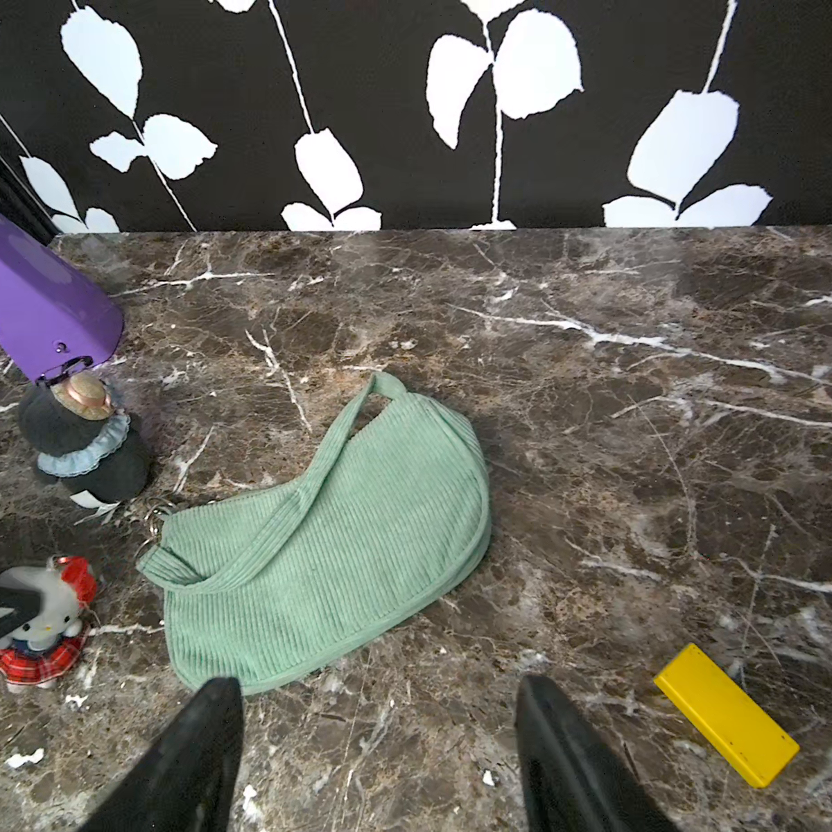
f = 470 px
> the yellow block at pixel (726, 722) how wide
Reply in plain English.
From the image, the width of the yellow block at pixel (726, 722) is estimated at 1.2 in.
> For this photo, is the kitty charm at pixel (50, 613) or the yellow block at pixel (726, 722) closer to the camera? Reply in plain English.
From the camera's viewpoint, the closer of the kitty charm at pixel (50, 613) and the yellow block at pixel (726, 722) is the yellow block.
> Can you estimate how far the yellow block at pixel (726, 722) is from the kitty charm at pixel (50, 613)? Reply in plain English.
Measured in 3D, the distance from the kitty charm at pixel (50, 613) to the yellow block at pixel (726, 722) is 16.7 in.
